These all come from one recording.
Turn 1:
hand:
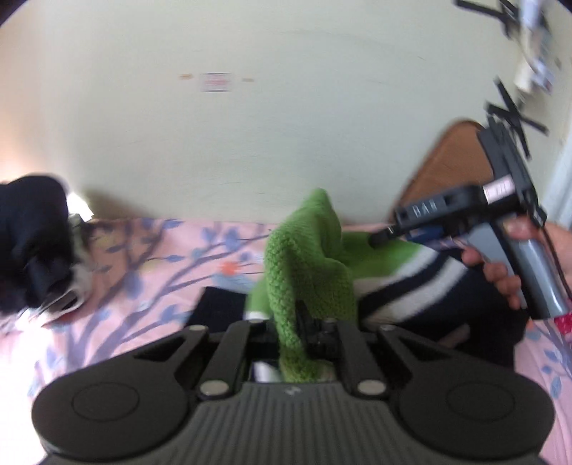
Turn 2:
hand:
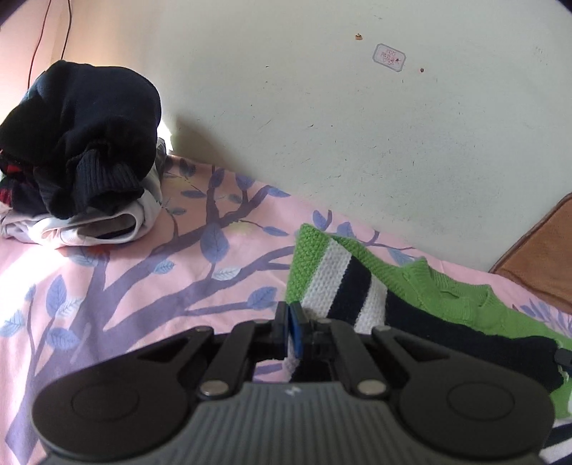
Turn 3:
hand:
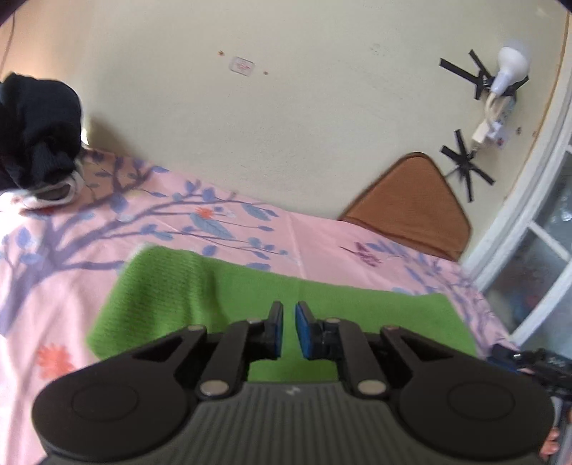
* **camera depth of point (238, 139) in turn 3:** 402 mm
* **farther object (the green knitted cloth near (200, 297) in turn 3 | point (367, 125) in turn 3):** Point (367, 125) in turn 3
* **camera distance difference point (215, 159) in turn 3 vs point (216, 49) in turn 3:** 105 mm
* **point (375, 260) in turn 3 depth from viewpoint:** 445 mm
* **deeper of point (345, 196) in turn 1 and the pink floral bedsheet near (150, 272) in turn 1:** Point (345, 196) in turn 1
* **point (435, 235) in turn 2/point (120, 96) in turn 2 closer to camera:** Point (120, 96) in turn 2
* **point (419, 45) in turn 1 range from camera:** 259 mm
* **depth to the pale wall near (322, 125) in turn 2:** 280 mm
